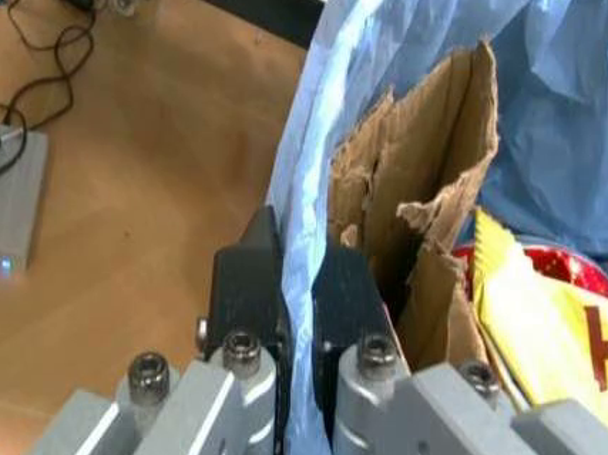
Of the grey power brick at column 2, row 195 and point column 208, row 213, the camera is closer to the grey power brick at column 2, row 195.
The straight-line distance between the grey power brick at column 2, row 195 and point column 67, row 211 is 0.138 metres.
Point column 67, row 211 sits 0.997 metres from the camera.
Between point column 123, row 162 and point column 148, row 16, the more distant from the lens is point column 148, row 16.
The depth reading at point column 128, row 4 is 1.323 metres.
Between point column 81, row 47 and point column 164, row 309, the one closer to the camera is point column 164, row 309.
